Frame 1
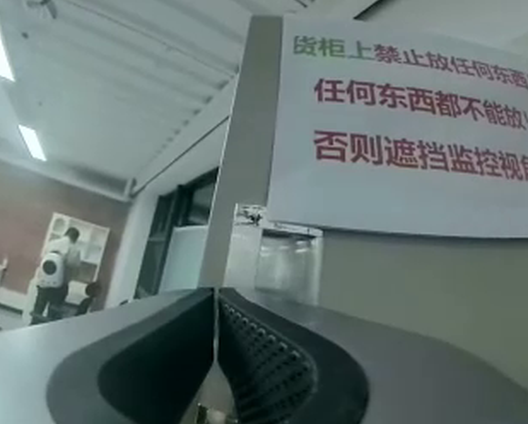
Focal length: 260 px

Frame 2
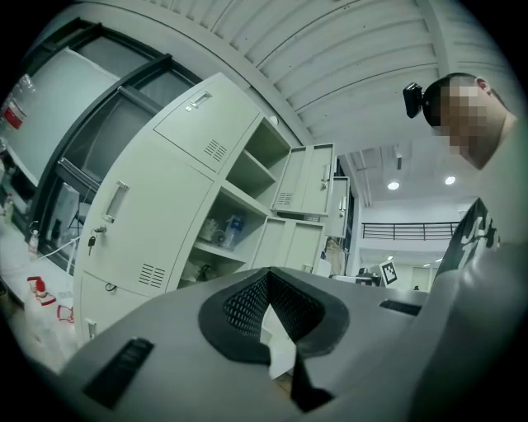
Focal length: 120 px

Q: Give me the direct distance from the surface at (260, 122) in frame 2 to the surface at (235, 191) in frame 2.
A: 43 cm.
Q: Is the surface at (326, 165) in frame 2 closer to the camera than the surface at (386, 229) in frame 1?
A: No.
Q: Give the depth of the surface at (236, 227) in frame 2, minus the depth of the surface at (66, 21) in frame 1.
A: -42 cm.
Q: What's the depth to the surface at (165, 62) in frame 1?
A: 153 cm.
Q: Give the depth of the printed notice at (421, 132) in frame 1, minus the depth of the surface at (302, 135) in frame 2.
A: -137 cm.
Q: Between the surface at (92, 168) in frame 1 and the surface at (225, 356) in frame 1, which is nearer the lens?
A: The surface at (225, 356) in frame 1.
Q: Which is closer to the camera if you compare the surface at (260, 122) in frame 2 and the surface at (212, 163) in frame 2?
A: The surface at (212, 163) in frame 2.
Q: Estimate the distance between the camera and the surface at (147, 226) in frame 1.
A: 380 cm.
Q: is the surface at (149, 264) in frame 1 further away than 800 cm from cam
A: No.
